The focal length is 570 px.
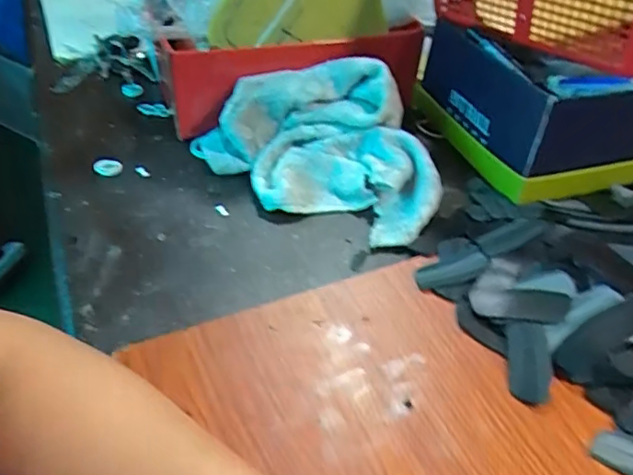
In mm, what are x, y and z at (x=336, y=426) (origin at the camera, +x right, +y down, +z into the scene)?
(12, 116, 348)

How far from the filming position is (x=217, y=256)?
46.7 centimetres

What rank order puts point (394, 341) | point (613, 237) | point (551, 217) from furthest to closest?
point (551, 217) > point (613, 237) > point (394, 341)

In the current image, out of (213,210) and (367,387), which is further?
(213,210)

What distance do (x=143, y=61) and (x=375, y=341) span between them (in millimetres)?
516

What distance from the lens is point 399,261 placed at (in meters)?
0.467

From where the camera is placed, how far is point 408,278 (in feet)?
1.473

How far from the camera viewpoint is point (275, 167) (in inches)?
20.73

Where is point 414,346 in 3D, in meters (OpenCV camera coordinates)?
(0.068, 0.076, 0.393)

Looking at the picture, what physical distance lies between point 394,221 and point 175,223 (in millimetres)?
192

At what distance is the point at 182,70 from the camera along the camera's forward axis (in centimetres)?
58.6

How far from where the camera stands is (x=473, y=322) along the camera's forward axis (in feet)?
1.353

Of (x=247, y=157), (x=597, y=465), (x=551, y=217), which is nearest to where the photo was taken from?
(x=597, y=465)

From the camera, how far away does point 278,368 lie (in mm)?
377

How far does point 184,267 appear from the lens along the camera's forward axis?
45.2 cm

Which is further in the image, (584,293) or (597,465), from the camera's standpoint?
(584,293)

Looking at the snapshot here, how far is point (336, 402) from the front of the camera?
361 mm

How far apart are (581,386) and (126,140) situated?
1.586 ft

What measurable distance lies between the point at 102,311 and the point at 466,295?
0.271 meters

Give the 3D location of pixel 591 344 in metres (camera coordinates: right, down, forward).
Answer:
(0.187, 0.073, 0.381)

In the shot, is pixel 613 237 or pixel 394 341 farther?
pixel 613 237

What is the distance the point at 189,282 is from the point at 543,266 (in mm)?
276

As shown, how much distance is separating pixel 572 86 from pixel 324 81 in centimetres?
23.9
